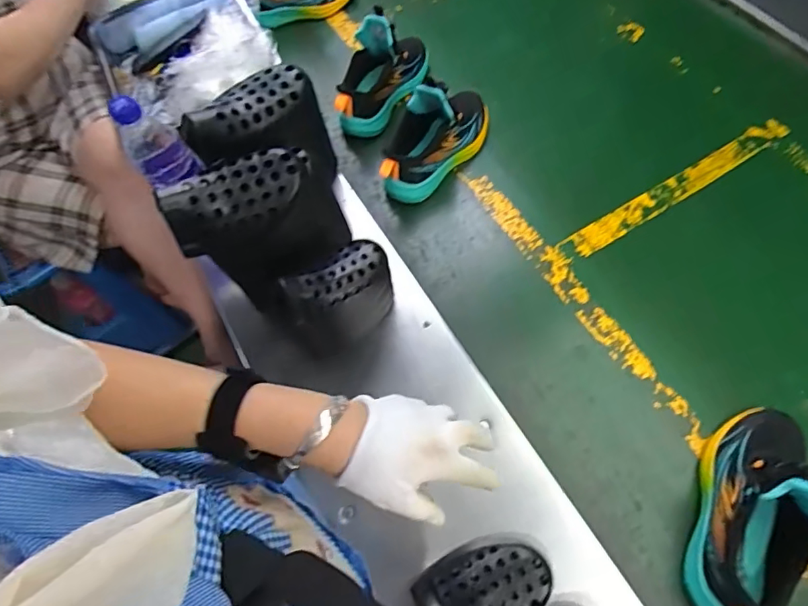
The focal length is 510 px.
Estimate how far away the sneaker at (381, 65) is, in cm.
82.0
